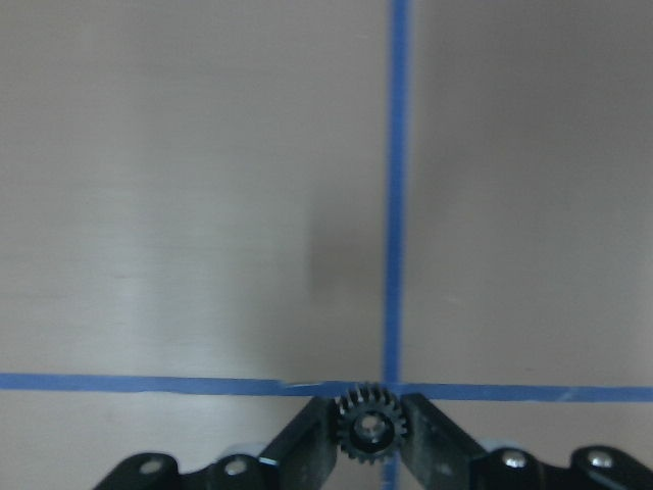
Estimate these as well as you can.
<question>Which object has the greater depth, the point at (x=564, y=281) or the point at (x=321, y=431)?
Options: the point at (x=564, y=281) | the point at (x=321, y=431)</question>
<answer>the point at (x=564, y=281)</answer>
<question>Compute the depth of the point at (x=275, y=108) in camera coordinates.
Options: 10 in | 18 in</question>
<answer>10 in</answer>
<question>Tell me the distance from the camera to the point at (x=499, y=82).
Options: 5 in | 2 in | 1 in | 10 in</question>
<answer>10 in</answer>
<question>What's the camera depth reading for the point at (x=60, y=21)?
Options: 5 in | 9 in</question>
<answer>9 in</answer>
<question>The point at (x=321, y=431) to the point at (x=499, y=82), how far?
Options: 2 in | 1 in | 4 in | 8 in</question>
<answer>8 in</answer>
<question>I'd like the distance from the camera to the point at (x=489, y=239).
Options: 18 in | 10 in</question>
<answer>10 in</answer>
